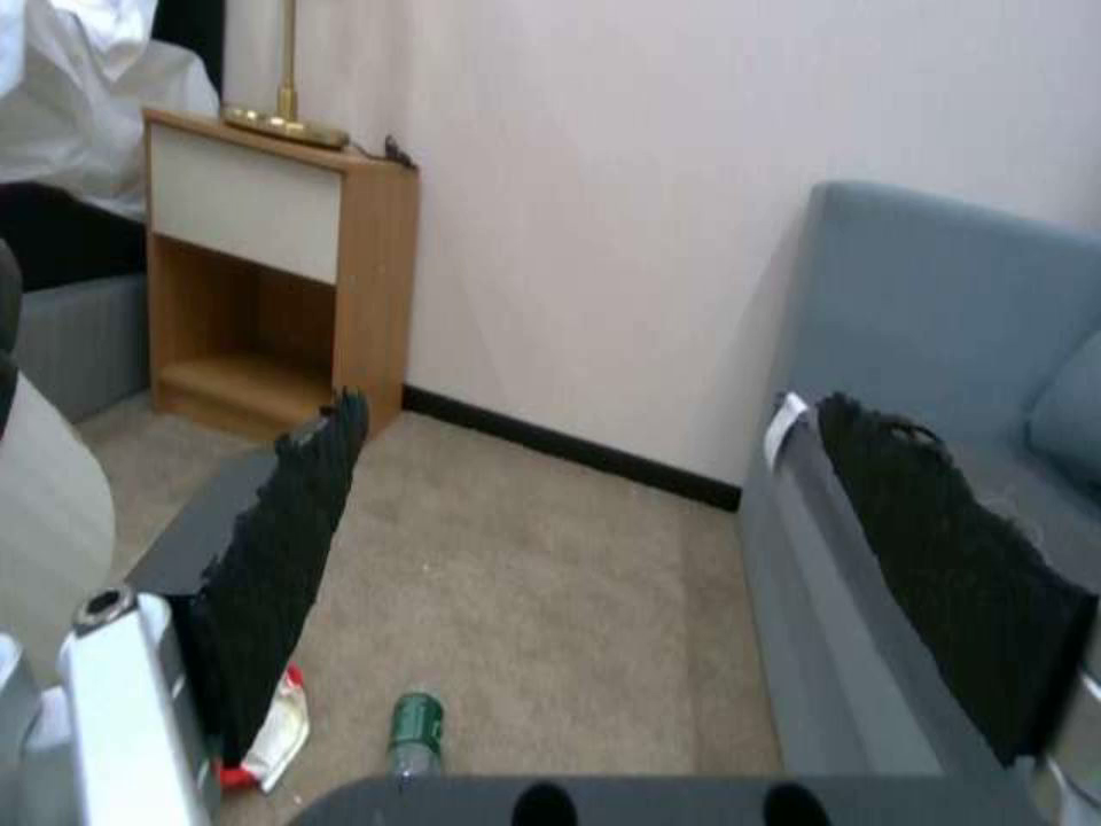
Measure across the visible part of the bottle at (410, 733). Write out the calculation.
Physical size ≈ 5.4 cm
Edges: (388, 732), (441, 735)
Size in pixels = sqrt((441 - 388)^2 + (735 - 732)^2) = 53 px
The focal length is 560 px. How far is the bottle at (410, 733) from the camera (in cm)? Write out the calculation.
Depth = focal length * physical size / size in pixels = 560 * 5.4 / 53 = 57.1 cm
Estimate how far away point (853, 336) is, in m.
1.002
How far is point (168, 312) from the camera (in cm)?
107.9
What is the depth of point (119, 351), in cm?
106.5
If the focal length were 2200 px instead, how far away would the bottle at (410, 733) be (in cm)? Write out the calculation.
Depth = focal length * physical size / size in pixels = 2200 * 5.4 / 53 = 224.2 cm
